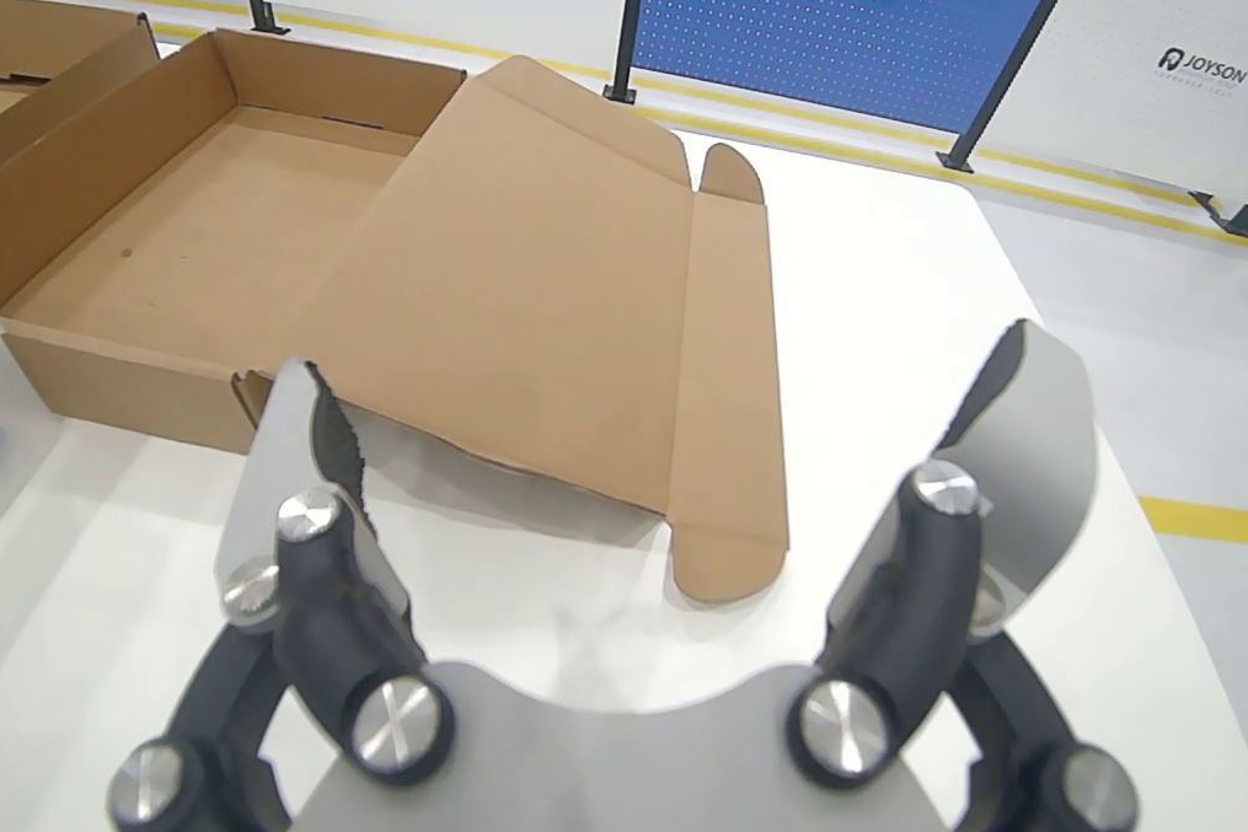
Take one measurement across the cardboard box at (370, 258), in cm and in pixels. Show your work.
Real size ≈ 48.6 cm
Edges: (19, 155), (776, 377)
Size in the image = √((776 - 19)² + (377 - 155)²) = 789 px
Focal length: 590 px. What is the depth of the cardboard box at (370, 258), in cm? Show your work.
Depth = focal length · real size / size in the image = 590 · 48.6 / 789 = 36.3 cm
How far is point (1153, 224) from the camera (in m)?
2.442
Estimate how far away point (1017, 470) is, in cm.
8.0
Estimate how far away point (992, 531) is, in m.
0.080
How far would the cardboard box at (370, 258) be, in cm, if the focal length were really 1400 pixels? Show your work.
Depth = focal length · real size / size in the image = 1400 · 48.6 / 789 = 86.2 cm
